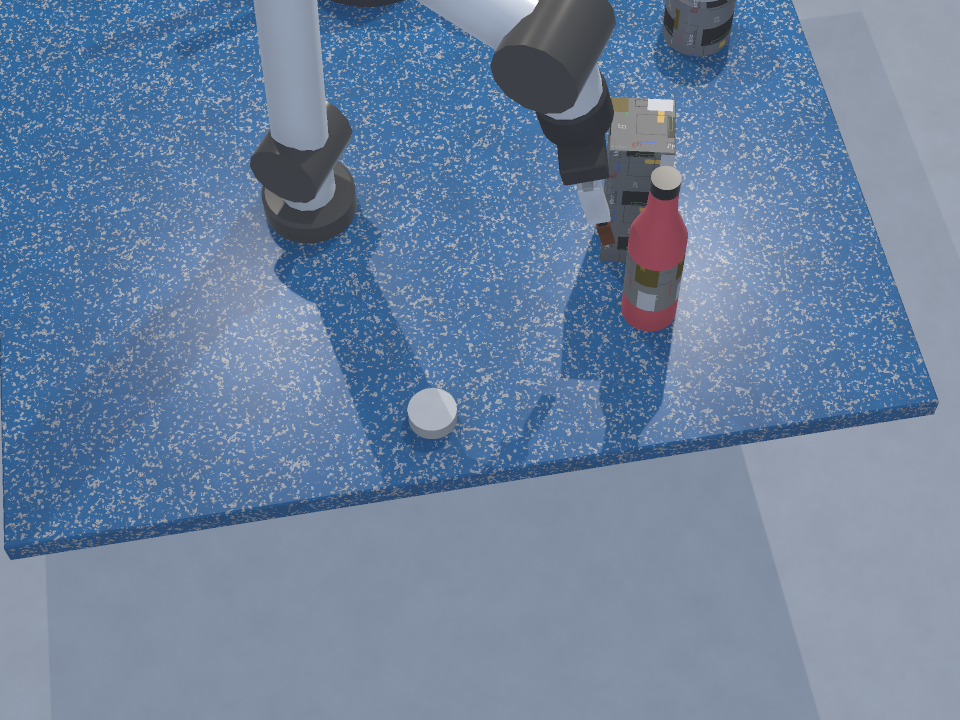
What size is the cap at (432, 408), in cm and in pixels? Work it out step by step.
True span ≈ 5.5 cm
Edges: (432, 388), (432, 438)
Span in the image = 438 − 388 = 50 px
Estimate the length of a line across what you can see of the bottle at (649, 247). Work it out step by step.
True span ≈ 5.8 cm
Edges: (628, 245), (685, 251)
Span in the image = √((685 − 628)² + (251 − 245)²) = 57 px
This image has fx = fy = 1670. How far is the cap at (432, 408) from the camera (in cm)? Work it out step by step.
Distance from the camera = focal length × true span / span in the image = 1670 × 5.5 / 50 = 183.7 cm
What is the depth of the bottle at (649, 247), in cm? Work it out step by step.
Distance from the camera = focal length × true span / span in the image = 1670 × 5.8 / 57 = 169.9 cm
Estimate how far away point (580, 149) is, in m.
1.51
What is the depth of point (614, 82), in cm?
199.6
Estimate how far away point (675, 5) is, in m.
1.96
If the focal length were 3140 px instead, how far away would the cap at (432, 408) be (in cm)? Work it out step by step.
Distance from the camera = focal length × true span / span in the image = 3140 × 5.5 / 50 = 345.4 cm
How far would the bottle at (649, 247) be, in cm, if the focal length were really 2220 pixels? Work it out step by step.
Distance from the camera = focal length × true span / span in the image = 2220 × 5.8 / 57 = 225.9 cm
